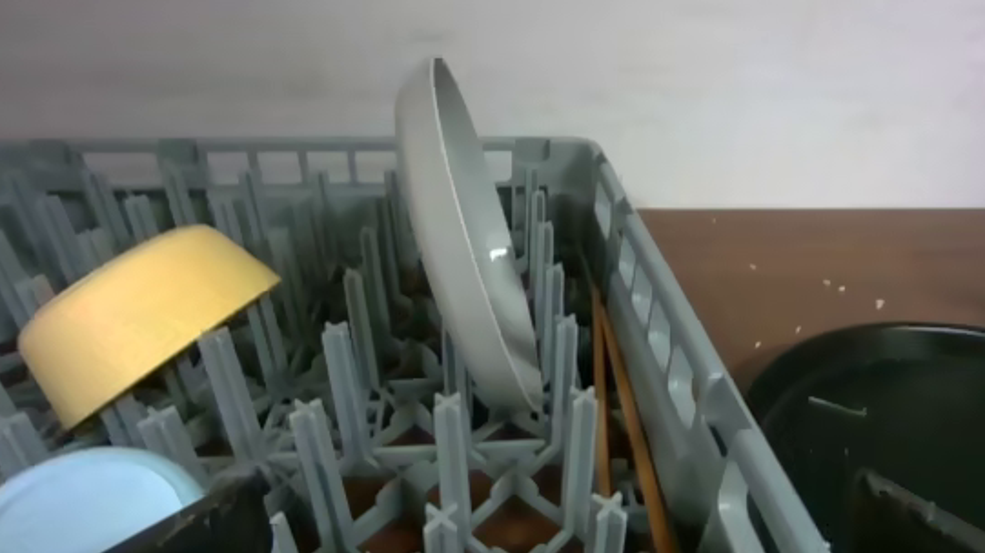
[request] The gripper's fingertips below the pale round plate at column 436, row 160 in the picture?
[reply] Yes
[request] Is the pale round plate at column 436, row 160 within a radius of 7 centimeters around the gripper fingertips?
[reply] No
